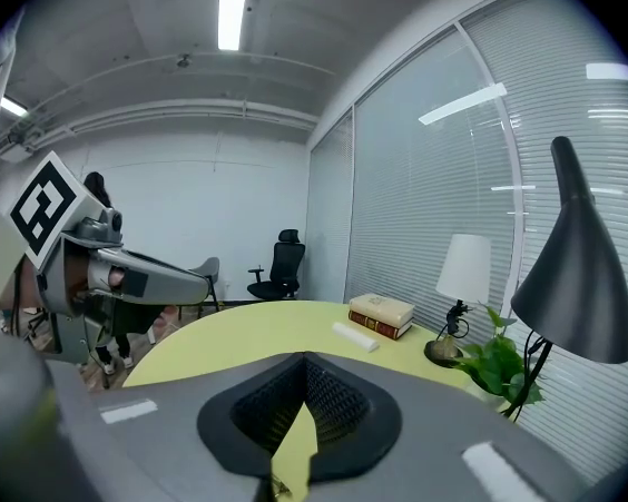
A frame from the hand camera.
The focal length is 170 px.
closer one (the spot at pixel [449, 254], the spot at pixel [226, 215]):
The spot at pixel [449, 254]
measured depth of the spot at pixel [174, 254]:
1.9 m
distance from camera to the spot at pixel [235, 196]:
2.2 m
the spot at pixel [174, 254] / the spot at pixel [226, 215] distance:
0.9 m
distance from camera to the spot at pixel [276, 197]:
2.4 m
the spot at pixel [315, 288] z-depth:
2.0 m
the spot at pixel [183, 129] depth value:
1.9 m
